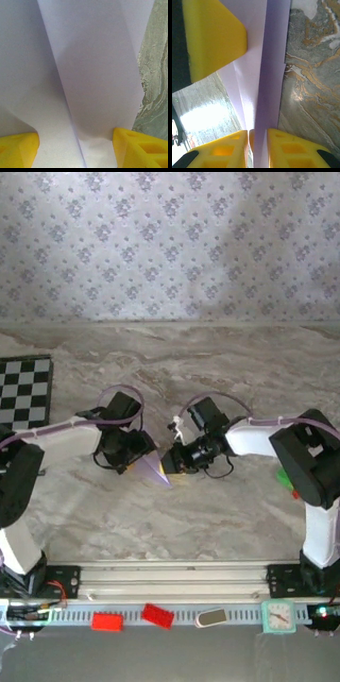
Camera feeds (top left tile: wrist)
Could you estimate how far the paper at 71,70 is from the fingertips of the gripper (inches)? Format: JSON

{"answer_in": 1.9}

